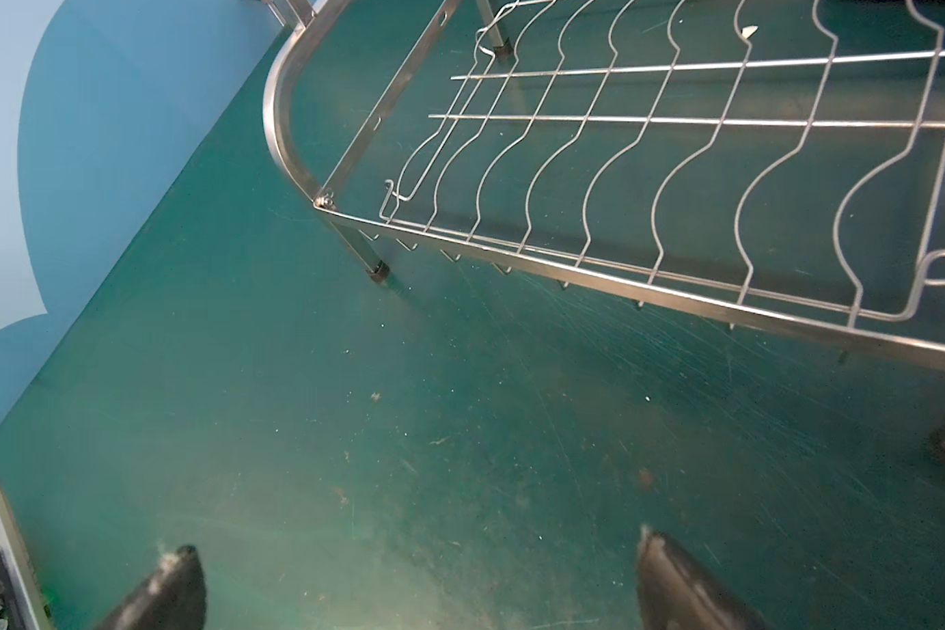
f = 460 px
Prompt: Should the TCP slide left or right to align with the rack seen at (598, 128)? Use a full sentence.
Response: Relative to the end effector, the rack seen at (598, 128) falls on the right.

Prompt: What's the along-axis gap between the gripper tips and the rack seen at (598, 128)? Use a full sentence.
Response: The gripper's remaining advance to be level with the rack seen at (598, 128) is 0.28 m.

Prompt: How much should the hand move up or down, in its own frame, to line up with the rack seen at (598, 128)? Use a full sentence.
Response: Seen from the wrist camera, the rack seen at (598, 128) sits off the gripper axis vertically, at 0.04 m up.

